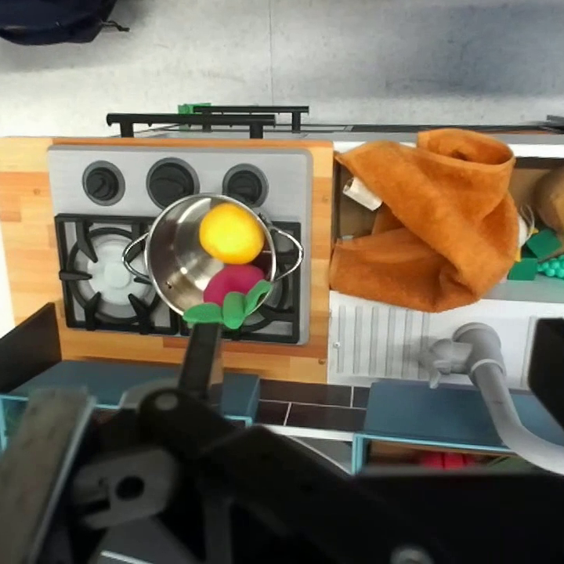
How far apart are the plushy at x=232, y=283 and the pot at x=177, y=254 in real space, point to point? 75 mm.
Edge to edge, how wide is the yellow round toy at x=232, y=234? 62 mm.
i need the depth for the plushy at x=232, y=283 549 mm.
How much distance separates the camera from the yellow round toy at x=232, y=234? 533 mm.
